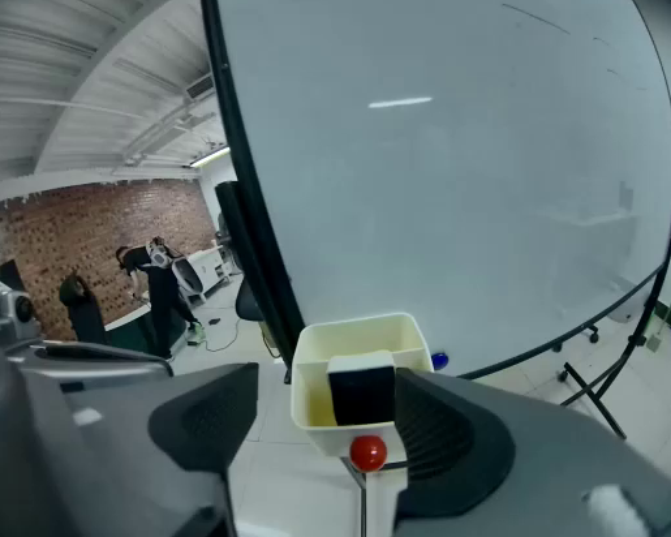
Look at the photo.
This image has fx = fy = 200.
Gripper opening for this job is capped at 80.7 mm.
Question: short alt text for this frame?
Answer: Gripper at a whiteboard holder

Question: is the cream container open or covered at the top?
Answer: It's open at the top.

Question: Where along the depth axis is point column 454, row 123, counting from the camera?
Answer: 13.4 cm.

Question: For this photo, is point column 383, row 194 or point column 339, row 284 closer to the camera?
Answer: Point column 383, row 194.

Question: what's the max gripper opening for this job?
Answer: The gripper opening is capped at 80.7 mm.

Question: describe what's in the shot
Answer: A gripper with dark fingers reaches toward a cream container with a black and white block in it, beside a large whiteboard, while a person bends over near a brick wall in the background.

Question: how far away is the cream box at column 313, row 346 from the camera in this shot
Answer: 20.7 cm.

